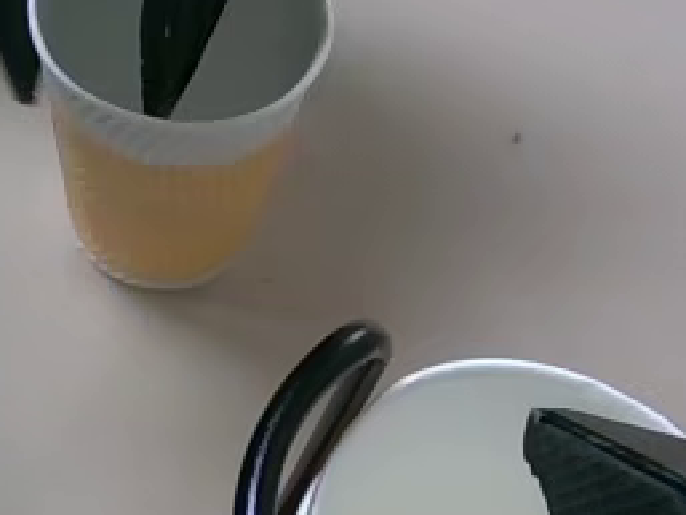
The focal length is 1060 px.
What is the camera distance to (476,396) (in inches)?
7.29

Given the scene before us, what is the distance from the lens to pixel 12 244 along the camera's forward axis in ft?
1.01

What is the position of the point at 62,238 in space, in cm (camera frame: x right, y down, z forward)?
(-8.4, -0.6, 31.2)

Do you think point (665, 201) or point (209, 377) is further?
point (665, 201)

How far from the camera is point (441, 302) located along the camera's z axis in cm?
32.8

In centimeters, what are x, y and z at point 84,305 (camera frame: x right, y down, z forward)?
(-7.5, 1.4, 30.2)

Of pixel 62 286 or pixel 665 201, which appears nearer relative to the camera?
pixel 62 286

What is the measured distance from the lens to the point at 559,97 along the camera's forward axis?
385 mm

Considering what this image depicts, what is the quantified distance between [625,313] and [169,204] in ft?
0.50

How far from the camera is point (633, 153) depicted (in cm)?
37.8

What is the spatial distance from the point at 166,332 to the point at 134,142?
0.08m

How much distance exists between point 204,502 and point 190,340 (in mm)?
50

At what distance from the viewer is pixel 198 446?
0.29 m

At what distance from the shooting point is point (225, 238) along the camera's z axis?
0.955 feet

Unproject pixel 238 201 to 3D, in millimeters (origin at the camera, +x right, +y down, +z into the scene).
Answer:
(-27, -14, 273)

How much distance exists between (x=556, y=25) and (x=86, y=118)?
21.6 centimetres

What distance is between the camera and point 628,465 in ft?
0.30

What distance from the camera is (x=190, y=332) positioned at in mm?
305

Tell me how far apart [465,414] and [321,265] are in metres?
0.14
